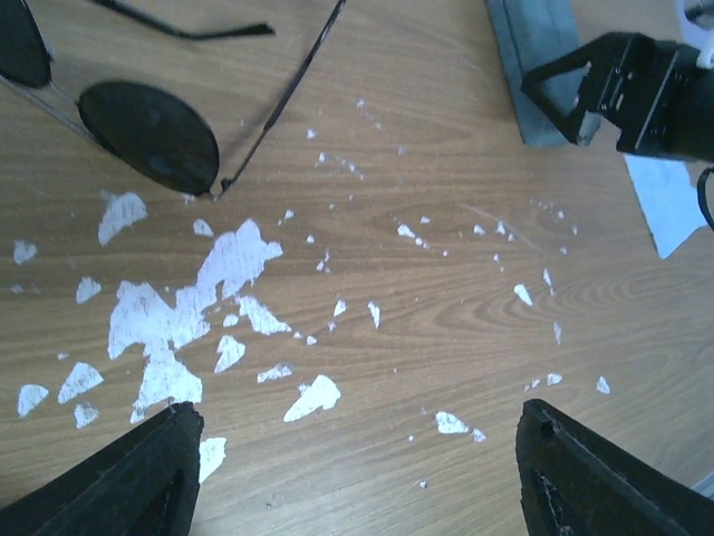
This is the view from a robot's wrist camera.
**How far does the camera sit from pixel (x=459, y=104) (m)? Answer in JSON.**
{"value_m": 0.326}

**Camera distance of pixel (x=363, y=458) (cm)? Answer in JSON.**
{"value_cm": 24.2}

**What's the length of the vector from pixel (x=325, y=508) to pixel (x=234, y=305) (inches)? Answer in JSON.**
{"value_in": 4.5}

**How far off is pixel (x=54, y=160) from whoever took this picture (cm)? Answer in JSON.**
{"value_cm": 18.7}

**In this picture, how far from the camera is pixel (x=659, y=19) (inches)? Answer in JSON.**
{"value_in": 21.5}

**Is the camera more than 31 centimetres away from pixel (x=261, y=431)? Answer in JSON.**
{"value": false}

